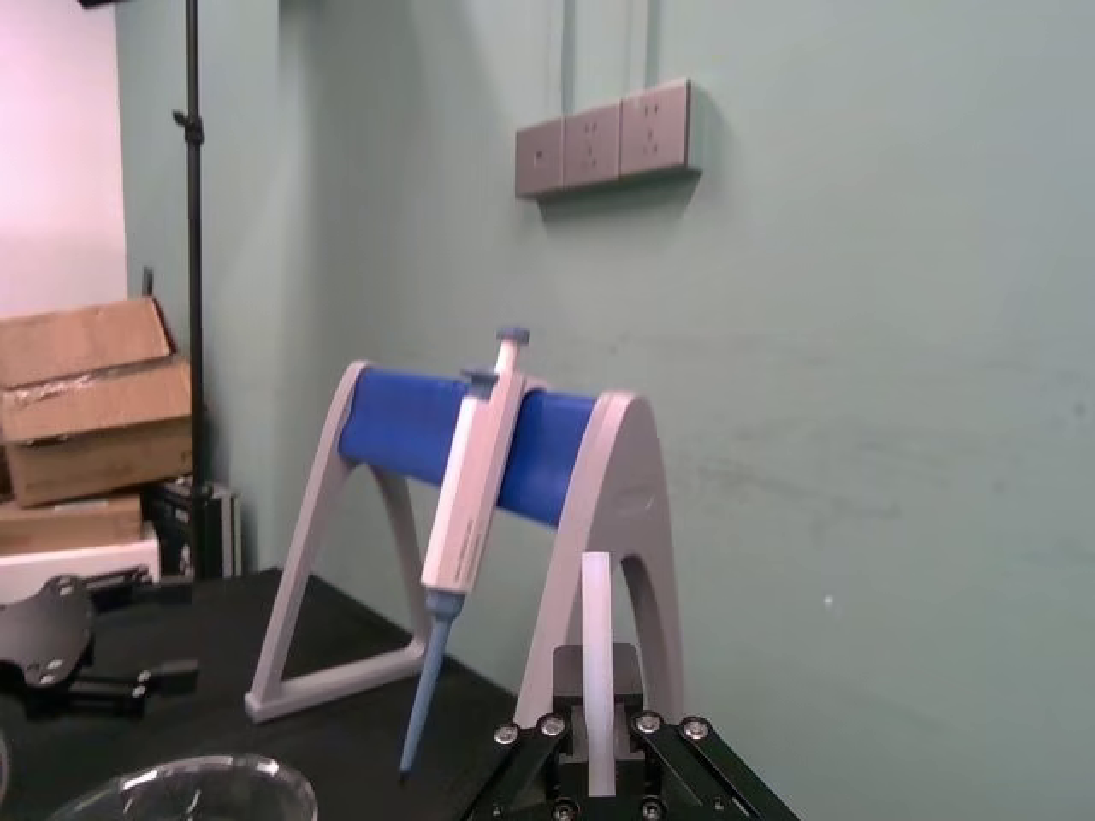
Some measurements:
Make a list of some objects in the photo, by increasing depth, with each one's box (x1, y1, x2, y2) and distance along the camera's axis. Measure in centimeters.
1. pipette: [400, 328, 529, 782]; 35.7 cm
2. blue and white pipette stand: [245, 332, 684, 770]; 42.7 cm
3. grey power socket: [619, 80, 700, 178]; 71.9 cm
4. grey power socket: [563, 103, 621, 188]; 78.9 cm
5. grey power socket: [515, 118, 565, 198]; 85.2 cm
6. white box: [0, 525, 161, 604]; 152.0 cm
7. cardboard box: [0, 494, 142, 556]; 161.0 cm
8. cardboard box: [0, 299, 192, 506]; 161.3 cm

